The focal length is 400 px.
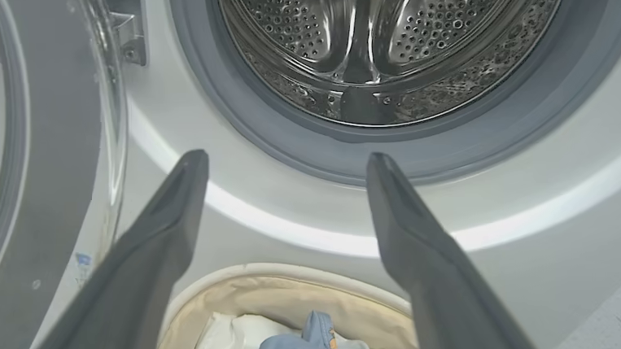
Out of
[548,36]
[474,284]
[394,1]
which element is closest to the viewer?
[474,284]

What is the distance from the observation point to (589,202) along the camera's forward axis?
14.23 inches

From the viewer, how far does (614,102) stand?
1.028 ft

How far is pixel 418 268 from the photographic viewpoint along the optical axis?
0.081 meters

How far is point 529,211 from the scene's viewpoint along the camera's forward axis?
0.392 m

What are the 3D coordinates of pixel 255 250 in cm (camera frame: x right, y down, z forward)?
(-6.0, 8.1, 44.2)

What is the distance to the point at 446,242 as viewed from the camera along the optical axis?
0.081 meters

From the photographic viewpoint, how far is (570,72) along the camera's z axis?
0.300 meters

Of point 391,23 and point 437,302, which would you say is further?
point 391,23

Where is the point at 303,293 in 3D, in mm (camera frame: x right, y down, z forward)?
(-9, 126, 452)

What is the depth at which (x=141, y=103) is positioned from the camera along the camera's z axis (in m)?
0.347

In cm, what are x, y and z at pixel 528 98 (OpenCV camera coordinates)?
(18.2, -6.4, 33.5)

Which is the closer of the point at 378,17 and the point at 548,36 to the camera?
the point at 548,36

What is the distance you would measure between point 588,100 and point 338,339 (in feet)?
1.079

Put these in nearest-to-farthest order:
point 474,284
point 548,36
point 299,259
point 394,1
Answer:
point 474,284, point 548,36, point 299,259, point 394,1

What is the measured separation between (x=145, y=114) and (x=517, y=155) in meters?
0.335

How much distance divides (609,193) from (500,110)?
0.372ft

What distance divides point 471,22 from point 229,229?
0.475 metres

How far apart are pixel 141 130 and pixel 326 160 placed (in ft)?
0.568

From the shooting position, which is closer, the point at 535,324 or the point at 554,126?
the point at 554,126

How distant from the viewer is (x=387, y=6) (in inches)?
23.36

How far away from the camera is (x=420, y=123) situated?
413 mm

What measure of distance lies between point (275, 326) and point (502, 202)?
0.902 ft
